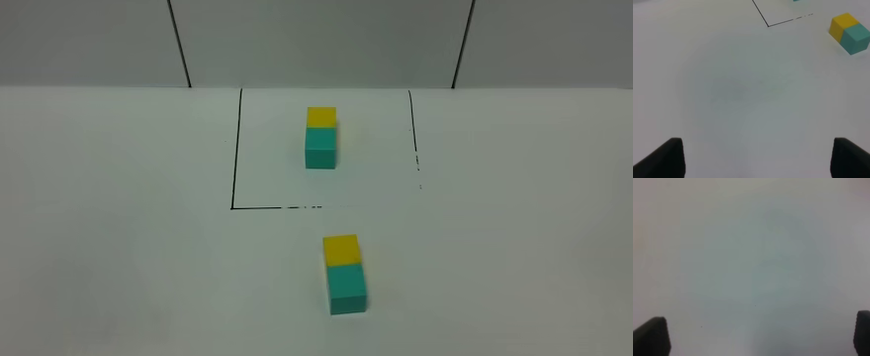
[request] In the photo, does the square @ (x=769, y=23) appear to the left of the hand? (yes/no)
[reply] no
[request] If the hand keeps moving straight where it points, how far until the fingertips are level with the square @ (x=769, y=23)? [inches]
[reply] 16.8 inches
